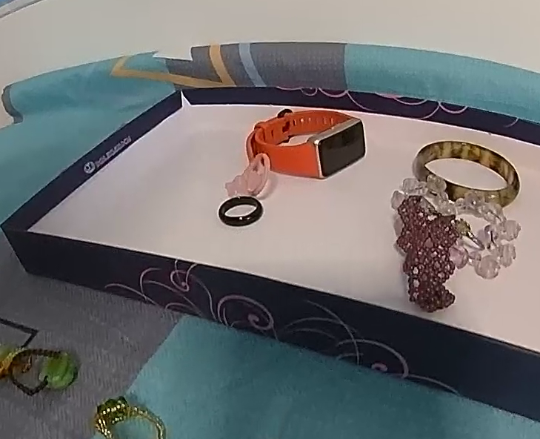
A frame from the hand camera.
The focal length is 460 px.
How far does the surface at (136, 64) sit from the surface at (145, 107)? 4.6 centimeters
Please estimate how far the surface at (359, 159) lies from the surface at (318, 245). 8.4 centimeters
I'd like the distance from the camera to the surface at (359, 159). 26.8 centimeters
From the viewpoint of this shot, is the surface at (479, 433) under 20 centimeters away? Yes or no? Yes
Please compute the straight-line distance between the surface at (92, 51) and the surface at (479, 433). 50.1 centimeters
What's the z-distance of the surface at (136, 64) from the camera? 42.7 centimeters
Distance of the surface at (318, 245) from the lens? 20.7 centimeters
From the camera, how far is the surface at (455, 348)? 12.6 centimeters
